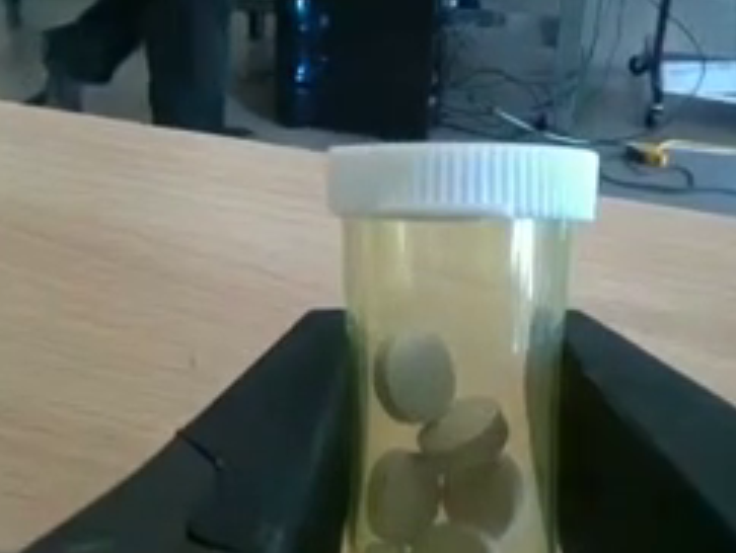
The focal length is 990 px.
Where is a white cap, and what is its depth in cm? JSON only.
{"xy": [430, 177], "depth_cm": 9.6}
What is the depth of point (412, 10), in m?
2.90
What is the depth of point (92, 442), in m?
0.15
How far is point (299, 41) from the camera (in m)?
3.03
